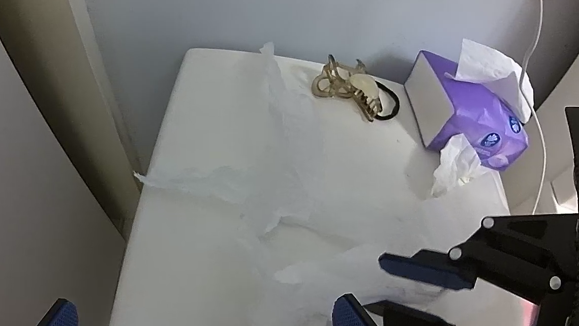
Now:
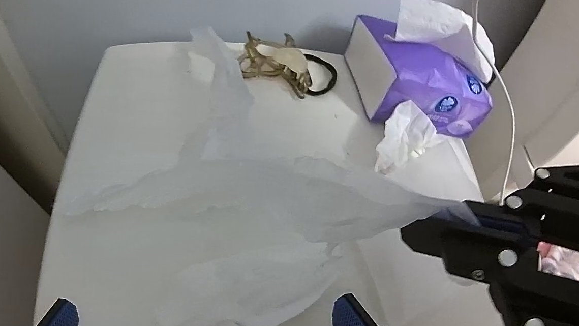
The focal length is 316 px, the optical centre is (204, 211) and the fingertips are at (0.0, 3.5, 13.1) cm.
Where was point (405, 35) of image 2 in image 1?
[464, 76]
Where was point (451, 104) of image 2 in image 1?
[494, 140]
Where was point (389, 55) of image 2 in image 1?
[449, 92]
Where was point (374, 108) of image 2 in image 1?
[430, 137]
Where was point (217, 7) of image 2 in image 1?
[299, 27]
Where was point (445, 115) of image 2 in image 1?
[488, 149]
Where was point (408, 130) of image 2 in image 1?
[457, 160]
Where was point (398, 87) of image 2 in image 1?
[454, 122]
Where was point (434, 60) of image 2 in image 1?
[484, 100]
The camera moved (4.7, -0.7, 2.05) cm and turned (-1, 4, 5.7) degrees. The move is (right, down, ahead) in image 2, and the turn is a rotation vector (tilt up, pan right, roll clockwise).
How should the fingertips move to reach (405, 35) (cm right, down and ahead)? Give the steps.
Same point in image 1: (464, 76)
Lens distortion: too large to triangulate
Depth ≈ 18.5 cm
Right of the camera ≈ 16.2 cm
Down from the camera ≈ -14.2 cm
Offset = (right, down, depth) − fingertips = (16.2, -14.2, 18.5) − (0.0, 3.5, 13.1) = (16.2, -17.7, 5.4) cm
If I closed now, would that point be between the fingertips? no
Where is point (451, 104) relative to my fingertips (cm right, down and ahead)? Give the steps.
Same point in image 1: (494, 140)
Lens distortion: too large to triangulate
Depth ≈ 20.3 cm
Right of the camera ≈ 21.9 cm
Down from the camera ≈ -9.5 cm
Offset = (right, down, depth) − fingertips = (21.9, -9.5, 20.3) − (0.0, 3.5, 13.1) = (21.9, -13.0, 7.2) cm
If I closed now, would that point be between the fingertips? no
